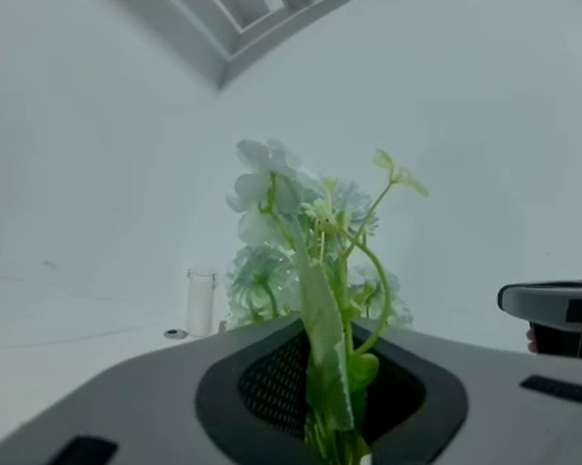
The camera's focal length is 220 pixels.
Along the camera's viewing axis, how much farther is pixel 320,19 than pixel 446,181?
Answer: ~18.9 cm.
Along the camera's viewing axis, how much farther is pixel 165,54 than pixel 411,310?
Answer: ~7.6 cm.
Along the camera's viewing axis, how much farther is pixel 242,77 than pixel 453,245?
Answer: ~31.1 cm.
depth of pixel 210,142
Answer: ~72.2 cm.
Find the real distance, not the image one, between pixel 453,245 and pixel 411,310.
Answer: ~17.3 cm.
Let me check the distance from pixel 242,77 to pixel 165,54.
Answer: ~29.3 cm.
